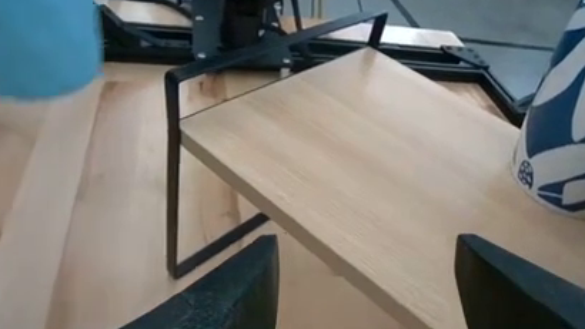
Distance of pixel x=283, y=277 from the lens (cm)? 38.0cm
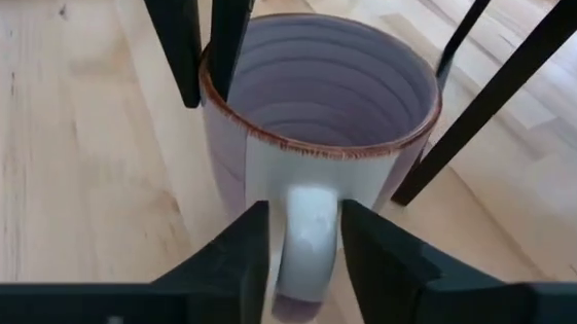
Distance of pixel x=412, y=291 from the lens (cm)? 6.3cm
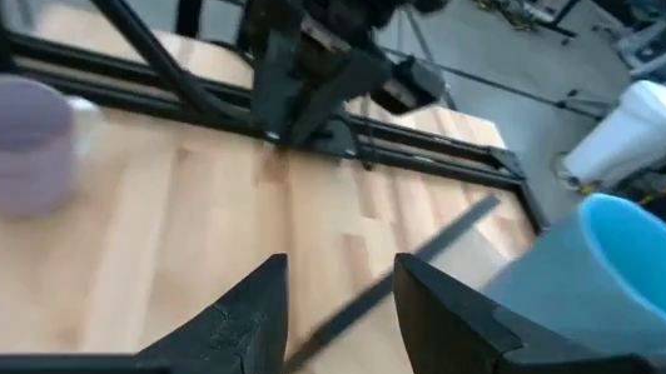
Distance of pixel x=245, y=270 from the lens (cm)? 40.0cm
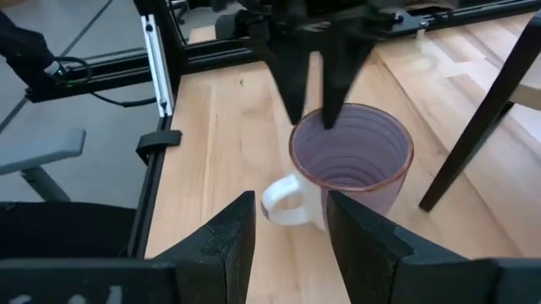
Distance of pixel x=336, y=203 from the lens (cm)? 9.4cm
